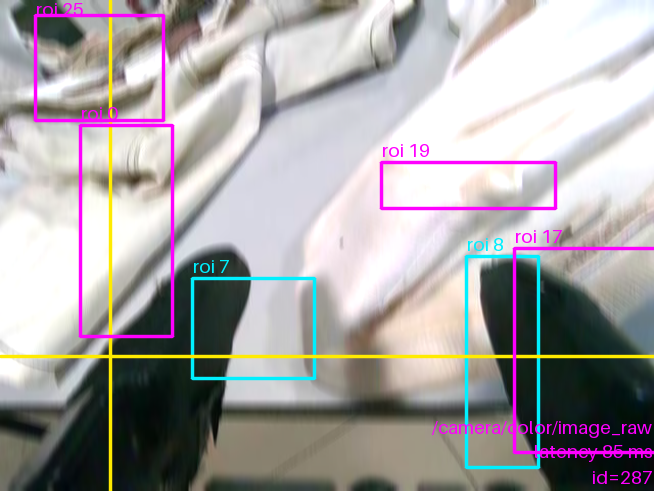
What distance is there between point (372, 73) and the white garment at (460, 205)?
Roughly 22.6cm
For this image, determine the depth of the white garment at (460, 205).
Roughly 11.3cm
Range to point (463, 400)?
Roughly 14.7cm
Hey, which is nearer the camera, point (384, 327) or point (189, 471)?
Point (189, 471)
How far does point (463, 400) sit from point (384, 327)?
Roughly 3.8cm
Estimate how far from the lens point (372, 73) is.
Roughly 30.6cm
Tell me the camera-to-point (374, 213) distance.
Roughly 13.7cm
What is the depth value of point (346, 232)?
Roughly 15.0cm
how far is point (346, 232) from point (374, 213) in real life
Roughly 1.7cm
